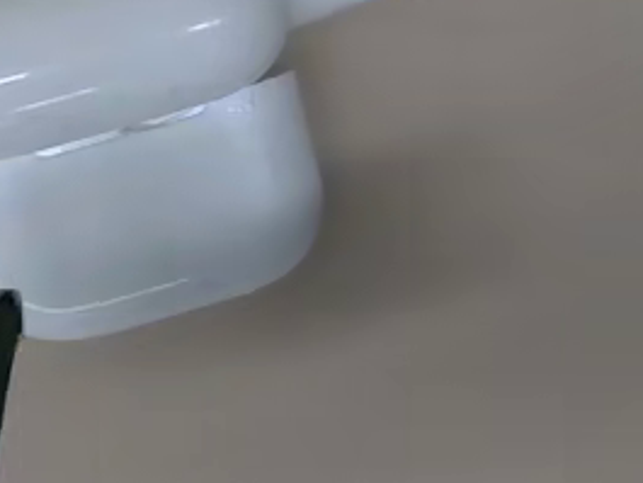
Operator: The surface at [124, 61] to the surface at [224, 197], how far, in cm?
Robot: 2
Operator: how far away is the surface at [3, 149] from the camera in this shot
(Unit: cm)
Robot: 12
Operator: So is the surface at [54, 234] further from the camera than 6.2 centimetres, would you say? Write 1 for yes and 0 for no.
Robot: 1
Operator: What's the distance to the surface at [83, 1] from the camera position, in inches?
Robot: 5
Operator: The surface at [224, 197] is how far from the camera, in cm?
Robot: 13
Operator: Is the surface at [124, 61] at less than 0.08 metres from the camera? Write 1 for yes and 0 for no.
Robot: 0
